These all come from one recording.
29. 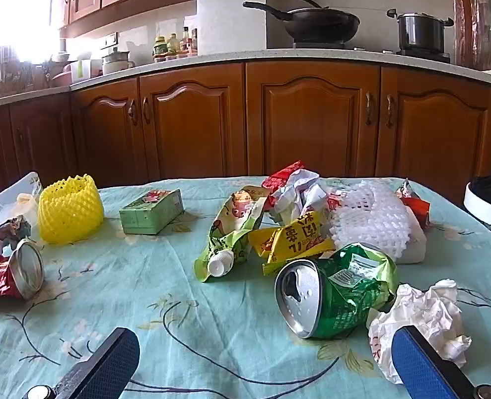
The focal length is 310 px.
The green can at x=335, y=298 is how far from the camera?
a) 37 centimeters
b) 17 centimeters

b)

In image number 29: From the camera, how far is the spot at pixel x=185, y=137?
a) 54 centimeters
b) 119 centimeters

b)

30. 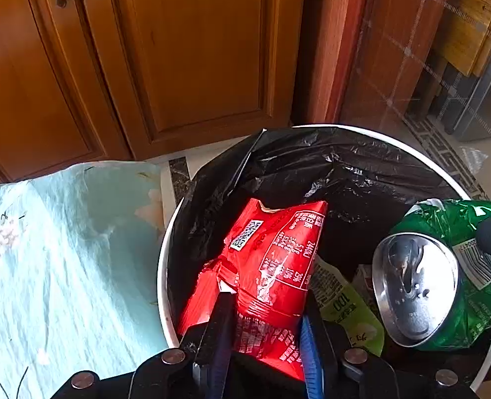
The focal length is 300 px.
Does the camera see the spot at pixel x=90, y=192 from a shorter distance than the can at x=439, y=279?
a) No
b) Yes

a)

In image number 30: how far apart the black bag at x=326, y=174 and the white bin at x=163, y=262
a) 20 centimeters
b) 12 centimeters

b)

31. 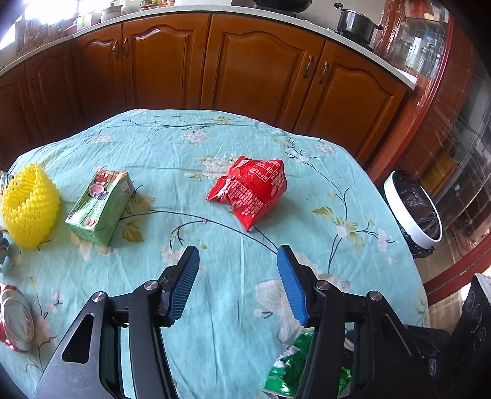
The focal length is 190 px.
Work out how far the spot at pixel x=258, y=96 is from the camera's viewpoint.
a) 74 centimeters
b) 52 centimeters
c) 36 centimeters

a)

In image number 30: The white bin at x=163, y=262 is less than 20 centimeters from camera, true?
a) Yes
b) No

a)

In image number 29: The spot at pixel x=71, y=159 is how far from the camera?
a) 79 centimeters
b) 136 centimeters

b)

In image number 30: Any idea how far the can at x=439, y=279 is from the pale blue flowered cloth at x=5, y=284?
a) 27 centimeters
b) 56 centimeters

a)

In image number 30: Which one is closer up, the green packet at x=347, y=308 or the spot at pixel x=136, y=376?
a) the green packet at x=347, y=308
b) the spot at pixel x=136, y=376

b)

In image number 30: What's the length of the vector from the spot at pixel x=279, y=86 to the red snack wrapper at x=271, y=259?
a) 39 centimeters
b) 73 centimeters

b)

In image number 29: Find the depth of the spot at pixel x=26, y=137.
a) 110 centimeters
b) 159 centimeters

a)

